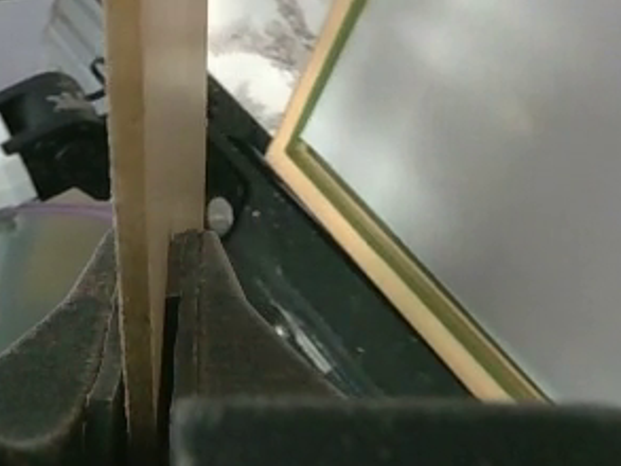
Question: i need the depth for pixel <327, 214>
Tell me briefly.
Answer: Pixel <327, 214> is at a depth of 53.0 cm.

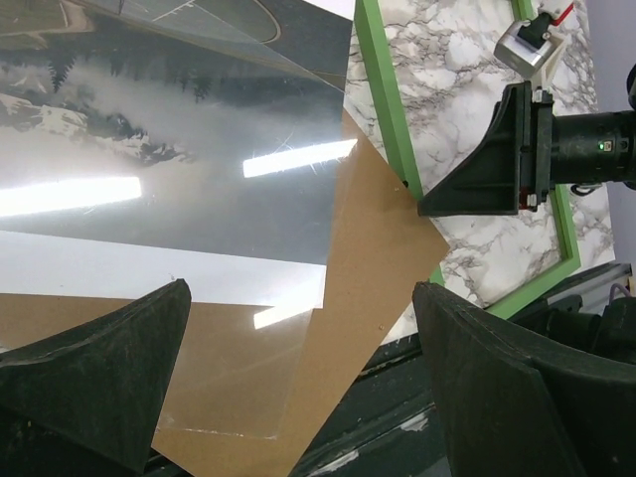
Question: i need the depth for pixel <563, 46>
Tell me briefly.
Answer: Pixel <563, 46> is at a depth of 30.6 cm.

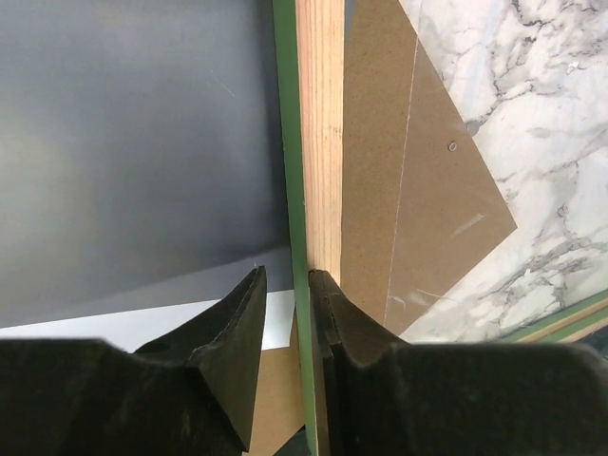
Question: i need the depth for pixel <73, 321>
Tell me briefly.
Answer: Pixel <73, 321> is at a depth of 14.7 cm.

